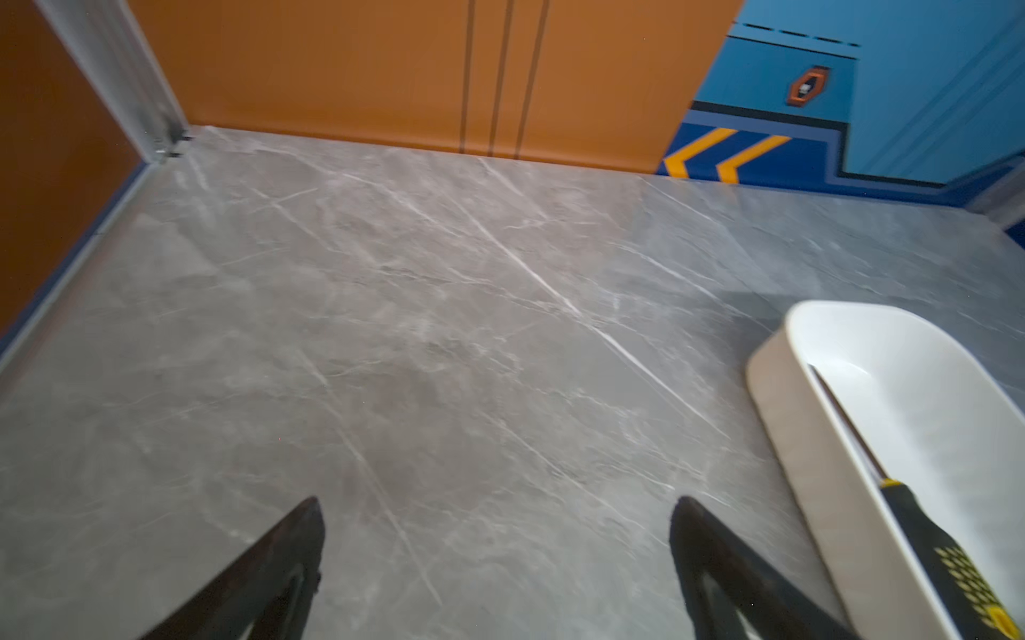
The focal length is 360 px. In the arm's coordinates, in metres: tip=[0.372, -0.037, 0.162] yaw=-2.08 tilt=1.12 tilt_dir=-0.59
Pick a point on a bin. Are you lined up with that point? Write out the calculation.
Bin: at (804, 444)
Going straight down, the gripper lands at: (466, 566)
Offset right in the image ≈ 0.228 m
Offset up in the image ≈ 0.066 m
Image right, in the arm's axes = (cos(yaw), sin(yaw)) = (cos(-2.08), sin(-2.08)) = (-0.487, -0.873)
Image up, in the arm's axes = (-sin(yaw), cos(yaw)) = (0.873, -0.487)
Move = offset right × image right + offset up × image up = 0.228 × (-0.487, -0.873) + 0.066 × (0.873, -0.487) = (-0.053, -0.231) m
Goal = tip + move = (0.372, -0.037) + (-0.053, -0.231) = (0.319, -0.268) m
Distance to move = √((-0.053)² + (-0.231)²) = 0.237 m
Lined up (within 0.02 m)? 0.237 ≥ 0.02, so no
